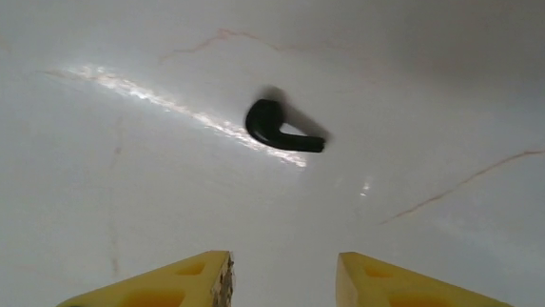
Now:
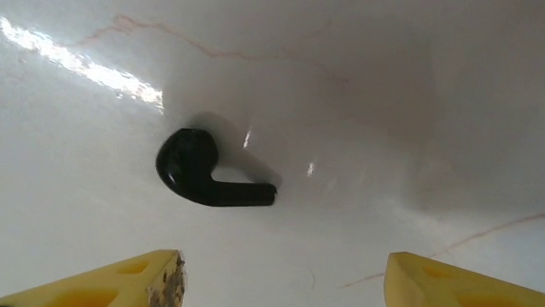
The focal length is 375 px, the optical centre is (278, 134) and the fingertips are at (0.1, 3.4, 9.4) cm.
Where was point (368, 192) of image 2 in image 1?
[391, 140]
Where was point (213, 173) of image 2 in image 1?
[281, 127]
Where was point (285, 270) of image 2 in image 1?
[336, 208]
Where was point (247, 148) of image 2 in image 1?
[304, 111]
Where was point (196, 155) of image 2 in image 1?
[269, 117]
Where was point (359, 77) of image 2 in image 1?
[374, 56]
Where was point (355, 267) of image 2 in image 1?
[388, 205]
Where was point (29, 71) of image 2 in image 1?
[164, 71]
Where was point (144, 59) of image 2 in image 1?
[236, 56]
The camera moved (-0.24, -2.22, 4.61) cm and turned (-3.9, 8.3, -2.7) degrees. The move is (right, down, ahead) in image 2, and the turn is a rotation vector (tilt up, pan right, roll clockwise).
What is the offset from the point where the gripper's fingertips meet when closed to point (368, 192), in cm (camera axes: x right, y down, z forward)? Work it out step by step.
Match in image 1: (391, 140)
Lens distortion: small
With the camera's turn undone = (391, 140) rotated by (3.9, -8.3, 2.7) degrees = (334, 119)
Shift in y = 119 − 192 = -73 px
Pixels from centre = 119 − 134 = -15 px
Depth = (focal length × move down − pixels from centre × move ahead) ÷ shift = (375 × (-2.22) − (-15) × 4.61) ÷ (-73) = (-832.5 − (-69.15)) ÷ (-73) = -763.35 ÷ (-73) = 10.5 cm
Right of the camera = (x − centre x) × depth ÷ focal length = (368 − 278) × 10.5 ÷ 375 = 2.5 cm
Down from the camera = (y − centre y) × depth ÷ focal length = (192 − 134) × 10.5 ÷ 375 = 1.6 cm
From the fingertips = (right, down, depth) − fingertips = (2.5, 1.6, 10.5) − (0.1, 3.4, 9.4) = (2.4, -1.8, 1.1) cm
Between the fingers? no
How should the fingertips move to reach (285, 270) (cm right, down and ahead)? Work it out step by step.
Match in image 1: (336, 208)
Lens distortion: small
With the camera's turn undone = (336, 208) rotated by (3.9, -8.3, 2.7) degrees = (278, 182)
Shift in y = 182 − 270 = -88 px
Pixels from centre = 182 − 134 = 48 px
Depth = (focal length × move down − pixels from centre × move ahead) ÷ shift = (375 × (-2.22) − 48 × 4.61) ÷ (-88) = (-832.5 − 221.28) ÷ (-88) = -1053.78 ÷ (-88) = 12.0 cm
Right of the camera = (x − centre x) × depth ÷ focal length = (285 − 278) × 12.0 ÷ 375 = 0.2 cm
Down from the camera = (y − centre y) × depth ÷ focal length = (270 − 134) × 12.0 ÷ 375 = 4.4 cm
From the fingertips = (right, down, depth) − fingertips = (0.2, 4.4, 12.0) − (0.1, 3.4, 9.4) = (0.1, 1.0, 2.6) cm
Between the fingers? no
